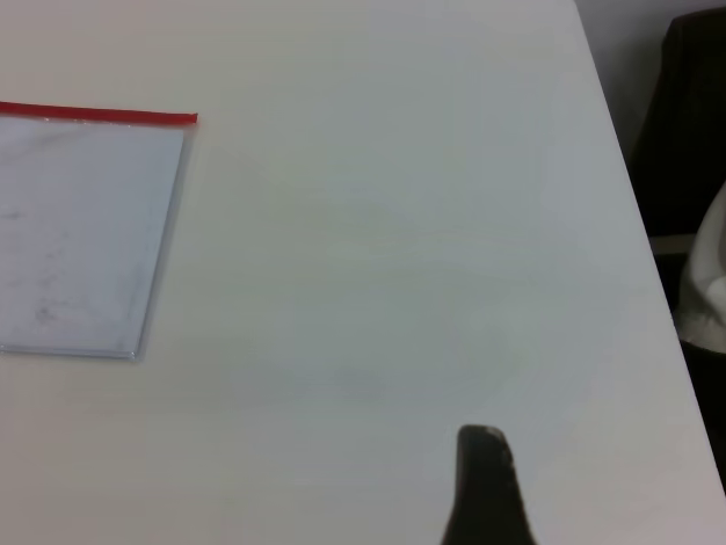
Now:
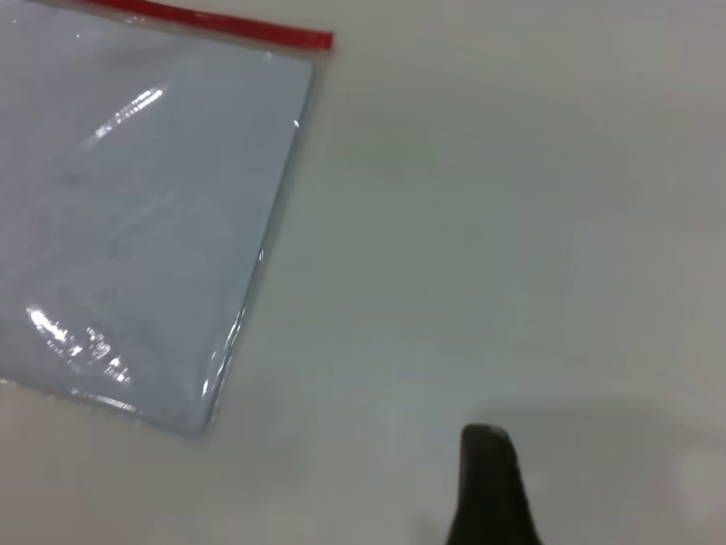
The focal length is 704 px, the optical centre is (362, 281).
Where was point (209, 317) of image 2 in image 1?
[129, 283]
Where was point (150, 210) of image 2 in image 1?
[76, 225]
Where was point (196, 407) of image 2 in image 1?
[127, 340]
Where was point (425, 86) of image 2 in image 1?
[260, 135]
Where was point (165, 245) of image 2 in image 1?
[90, 244]
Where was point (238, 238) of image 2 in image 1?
[145, 233]
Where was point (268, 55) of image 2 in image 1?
[152, 128]
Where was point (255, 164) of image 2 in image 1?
[151, 189]
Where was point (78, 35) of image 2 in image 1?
[10, 130]
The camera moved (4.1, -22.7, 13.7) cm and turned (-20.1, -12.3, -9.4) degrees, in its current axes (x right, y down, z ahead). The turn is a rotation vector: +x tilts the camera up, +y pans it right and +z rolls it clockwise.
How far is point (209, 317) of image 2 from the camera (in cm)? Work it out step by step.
In image 1: (129, 283)
Lens distortion: small
Corrected for the turn = (129, 283) rotated by (20.1, 12.3, 9.4) degrees = (302, 4)
Disparity in y = 4 - 317 = -313 px
Pixels from centre = 4 - 281 = -277 px
Depth = (focal length · move down - pixels from centre · move ahead) / disparity = (704 · (-22.7) - (-277) · 13.7) / (-313) = (-15980.8 - (-3794.9)) / (-313) = -12185.9 / (-313) = 38.9 cm
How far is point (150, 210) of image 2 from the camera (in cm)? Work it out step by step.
In image 1: (76, 225)
Lens distortion: small
Corrected for the turn = (76, 225) rotated by (20.1, 12.3, 9.4) degrees = (255, -67)
Disparity in y = -67 - 210 = -277 px
Pixels from centre = -67 - 281 = -348 px
Depth = (focal length · move down - pixels from centre · move ahead) / disparity = (704 · (-22.7) - (-348) · 13.7) / (-277) = (-15980.8 - (-4767.6)) / (-277) = -11213.2 / (-277) = 40.5 cm
